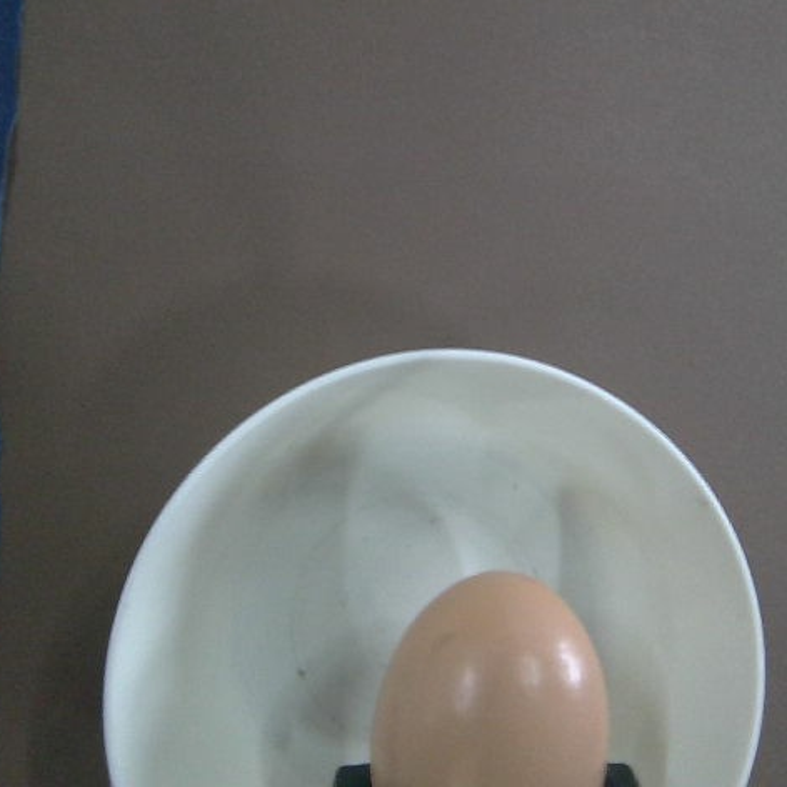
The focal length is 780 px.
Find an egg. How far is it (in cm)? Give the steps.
Location: (489, 687)
Endpoints: (385, 679), (604, 679)
Size in the image = 604 − 385 = 219 px
Actual size ≈ 4.3 cm
Distance = focal length × actual size ÷ size in the image = 780 × 4.3 ÷ 219 = 15.3 cm
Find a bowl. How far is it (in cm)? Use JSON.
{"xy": [312, 537], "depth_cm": 17.6}
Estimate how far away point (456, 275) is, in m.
0.19
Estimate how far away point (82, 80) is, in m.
0.18
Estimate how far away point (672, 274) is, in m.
0.20
